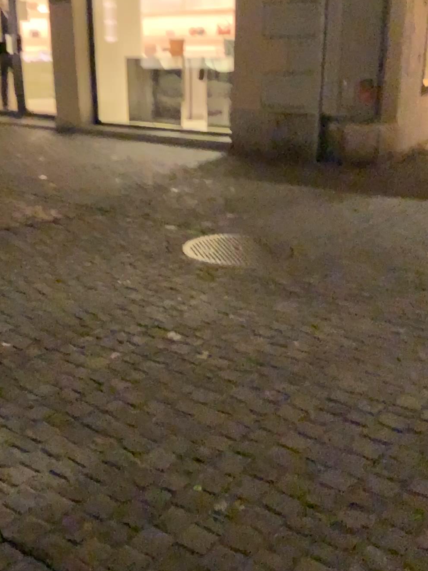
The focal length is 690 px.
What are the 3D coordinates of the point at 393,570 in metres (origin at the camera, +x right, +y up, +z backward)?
(0.46, -0.73, -1.78)

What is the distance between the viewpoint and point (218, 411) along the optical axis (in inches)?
98.4

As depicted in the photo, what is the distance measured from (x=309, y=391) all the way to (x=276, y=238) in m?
2.25

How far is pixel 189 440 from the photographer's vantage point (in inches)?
91.4

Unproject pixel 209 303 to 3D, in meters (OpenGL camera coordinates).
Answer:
(-0.03, -0.10, -3.55)

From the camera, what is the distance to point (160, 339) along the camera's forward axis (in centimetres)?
309

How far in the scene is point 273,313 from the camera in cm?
344

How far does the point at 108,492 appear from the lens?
2.06 meters

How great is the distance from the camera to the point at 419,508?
201 cm

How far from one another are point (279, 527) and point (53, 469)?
74 centimetres

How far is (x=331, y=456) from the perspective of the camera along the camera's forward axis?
7.38ft

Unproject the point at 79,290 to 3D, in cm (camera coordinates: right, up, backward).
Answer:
(-73, -3, -372)

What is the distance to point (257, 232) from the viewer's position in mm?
4936

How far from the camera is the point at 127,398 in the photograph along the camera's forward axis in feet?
8.48
